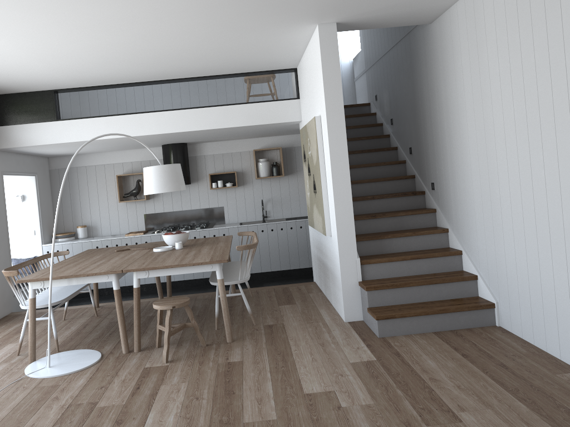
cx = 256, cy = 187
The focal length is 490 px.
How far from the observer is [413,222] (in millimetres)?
5271

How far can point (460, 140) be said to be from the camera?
15.1ft

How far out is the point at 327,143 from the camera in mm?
4726

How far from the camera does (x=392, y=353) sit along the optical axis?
3783 mm

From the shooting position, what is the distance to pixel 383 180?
19.0 feet

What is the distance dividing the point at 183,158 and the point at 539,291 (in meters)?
5.57

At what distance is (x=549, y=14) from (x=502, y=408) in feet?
8.00

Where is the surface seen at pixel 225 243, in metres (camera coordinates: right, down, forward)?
(-0.35, 0.64, 5.60)

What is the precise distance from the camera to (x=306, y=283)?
6.53m

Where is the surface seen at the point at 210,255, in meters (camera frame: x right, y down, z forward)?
(-0.45, 0.66, 4.73)

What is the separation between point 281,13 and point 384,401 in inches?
124

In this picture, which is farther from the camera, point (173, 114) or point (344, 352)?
point (173, 114)

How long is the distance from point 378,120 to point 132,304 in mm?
4237

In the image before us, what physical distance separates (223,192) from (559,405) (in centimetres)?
609

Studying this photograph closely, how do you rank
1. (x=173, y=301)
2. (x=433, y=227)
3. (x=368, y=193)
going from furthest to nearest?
(x=368, y=193), (x=433, y=227), (x=173, y=301)

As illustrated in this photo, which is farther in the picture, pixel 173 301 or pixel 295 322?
pixel 295 322

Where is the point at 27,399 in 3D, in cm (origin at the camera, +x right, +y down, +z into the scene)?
(-166, 154, 357)

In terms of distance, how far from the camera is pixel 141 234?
7764 millimetres

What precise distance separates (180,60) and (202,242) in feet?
7.01

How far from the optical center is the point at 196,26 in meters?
4.38

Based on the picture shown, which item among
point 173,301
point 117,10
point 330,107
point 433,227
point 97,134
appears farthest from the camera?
point 97,134

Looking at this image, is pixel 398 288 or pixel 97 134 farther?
pixel 97 134

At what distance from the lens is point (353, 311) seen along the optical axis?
185 inches
